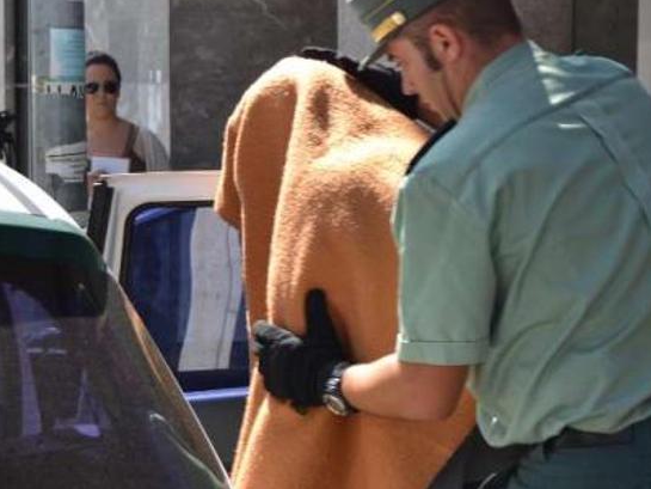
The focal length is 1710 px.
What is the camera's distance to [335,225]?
10.6 feet

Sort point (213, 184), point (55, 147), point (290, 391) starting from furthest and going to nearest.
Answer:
point (55, 147)
point (213, 184)
point (290, 391)

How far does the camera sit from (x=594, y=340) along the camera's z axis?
279 cm

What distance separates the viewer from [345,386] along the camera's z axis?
309 centimetres

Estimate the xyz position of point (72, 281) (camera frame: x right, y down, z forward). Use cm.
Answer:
(-40, 6, 272)

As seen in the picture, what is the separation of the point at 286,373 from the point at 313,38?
729 cm

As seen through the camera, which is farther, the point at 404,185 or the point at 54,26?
the point at 54,26

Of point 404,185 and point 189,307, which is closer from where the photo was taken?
point 404,185

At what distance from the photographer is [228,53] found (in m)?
10.3

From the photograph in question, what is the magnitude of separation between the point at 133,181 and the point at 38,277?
2.13 m

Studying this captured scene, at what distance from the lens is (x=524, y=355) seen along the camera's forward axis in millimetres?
2817

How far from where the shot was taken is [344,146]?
11.0 feet

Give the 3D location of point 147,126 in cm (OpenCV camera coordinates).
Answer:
(-109, -73, 1057)

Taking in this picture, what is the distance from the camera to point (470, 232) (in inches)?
108

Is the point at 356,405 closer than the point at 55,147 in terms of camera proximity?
Yes

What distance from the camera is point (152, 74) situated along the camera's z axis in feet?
34.5

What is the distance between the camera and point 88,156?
729 cm

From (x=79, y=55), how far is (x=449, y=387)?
13.9 feet

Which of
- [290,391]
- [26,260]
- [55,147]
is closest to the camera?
[26,260]

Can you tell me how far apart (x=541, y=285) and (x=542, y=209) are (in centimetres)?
12

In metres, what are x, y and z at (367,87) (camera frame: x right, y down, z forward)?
(0.09, -0.32, 3.50)

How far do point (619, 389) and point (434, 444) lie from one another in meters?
0.60

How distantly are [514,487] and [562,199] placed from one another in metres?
0.50
